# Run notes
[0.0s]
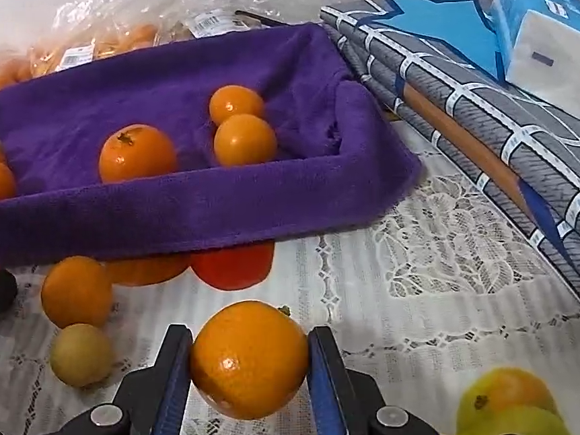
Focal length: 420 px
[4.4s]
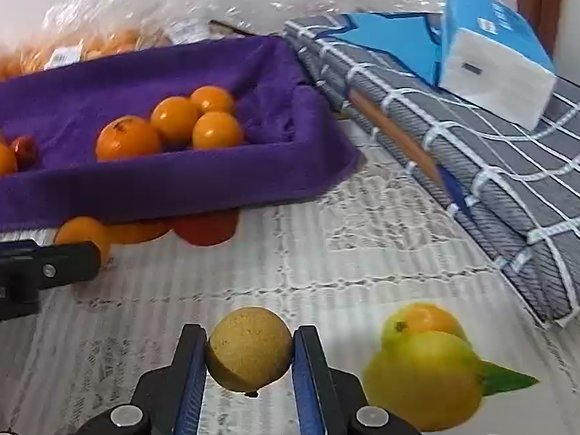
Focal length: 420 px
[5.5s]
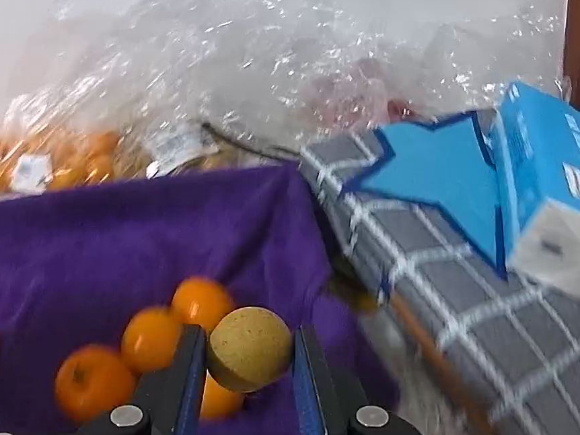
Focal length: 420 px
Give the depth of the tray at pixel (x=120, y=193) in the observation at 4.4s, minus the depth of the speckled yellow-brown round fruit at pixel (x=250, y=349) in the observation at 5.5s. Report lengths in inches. 4.6 inches.
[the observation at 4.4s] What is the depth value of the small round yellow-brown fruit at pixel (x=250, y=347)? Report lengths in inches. 4.2 inches.
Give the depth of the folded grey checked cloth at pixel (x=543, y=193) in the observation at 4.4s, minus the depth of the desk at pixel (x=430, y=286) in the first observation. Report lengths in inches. 1.5 inches.
